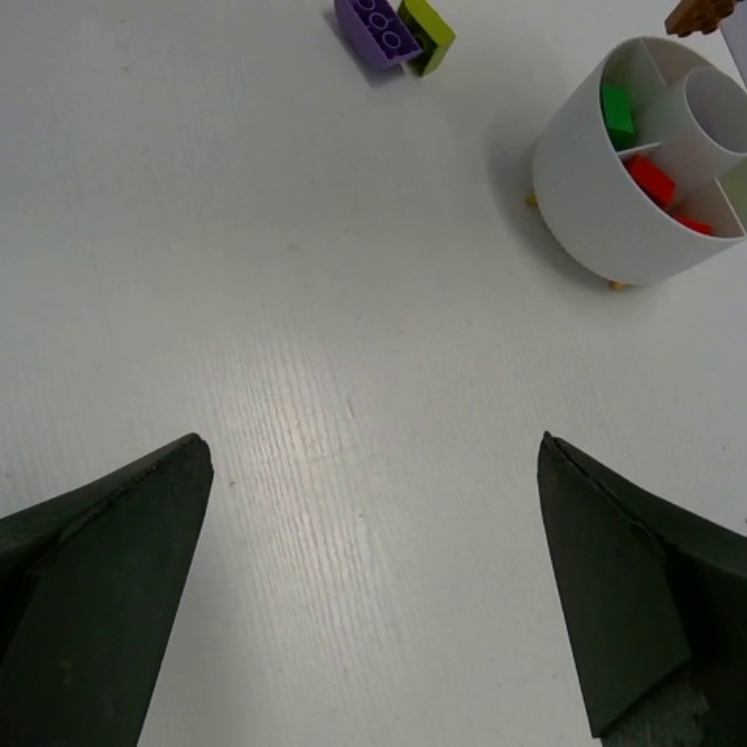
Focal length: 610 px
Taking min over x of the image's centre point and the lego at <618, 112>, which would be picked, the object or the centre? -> the centre
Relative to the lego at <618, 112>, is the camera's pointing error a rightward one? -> no
